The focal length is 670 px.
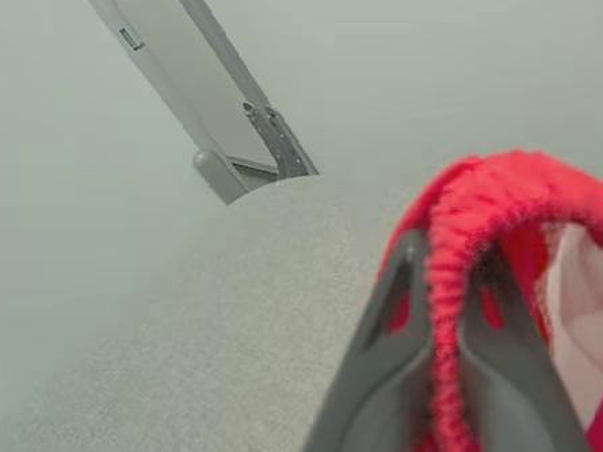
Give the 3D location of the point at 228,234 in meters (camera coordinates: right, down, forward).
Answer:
(-0.066, 0.008, 0.648)

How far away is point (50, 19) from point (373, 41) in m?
0.453

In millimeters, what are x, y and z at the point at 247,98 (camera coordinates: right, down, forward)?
(-84, -206, 1100)

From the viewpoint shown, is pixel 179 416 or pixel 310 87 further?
pixel 310 87

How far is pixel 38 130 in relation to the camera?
98.3 cm

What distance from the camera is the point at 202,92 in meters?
1.153

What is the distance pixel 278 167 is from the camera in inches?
44.98

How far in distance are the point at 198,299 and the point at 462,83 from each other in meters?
0.409

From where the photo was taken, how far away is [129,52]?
104.6 cm

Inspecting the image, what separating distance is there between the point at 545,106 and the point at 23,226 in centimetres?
71.2

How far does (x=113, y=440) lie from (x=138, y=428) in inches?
0.80

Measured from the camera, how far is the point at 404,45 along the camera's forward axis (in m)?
0.801

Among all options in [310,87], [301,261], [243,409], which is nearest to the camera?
[243,409]

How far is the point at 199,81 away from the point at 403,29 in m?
0.457

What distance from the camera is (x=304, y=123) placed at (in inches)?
42.64

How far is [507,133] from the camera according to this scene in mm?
773

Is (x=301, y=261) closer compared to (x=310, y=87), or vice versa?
(x=301, y=261)

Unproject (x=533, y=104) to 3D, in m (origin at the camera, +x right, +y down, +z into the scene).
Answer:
(0.259, -0.136, 0.716)

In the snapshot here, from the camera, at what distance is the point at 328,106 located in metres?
1.000

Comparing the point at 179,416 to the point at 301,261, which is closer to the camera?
the point at 179,416

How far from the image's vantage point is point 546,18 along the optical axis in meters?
0.627

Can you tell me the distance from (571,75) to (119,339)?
49.2cm

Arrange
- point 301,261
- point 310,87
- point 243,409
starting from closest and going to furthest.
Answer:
1. point 243,409
2. point 301,261
3. point 310,87
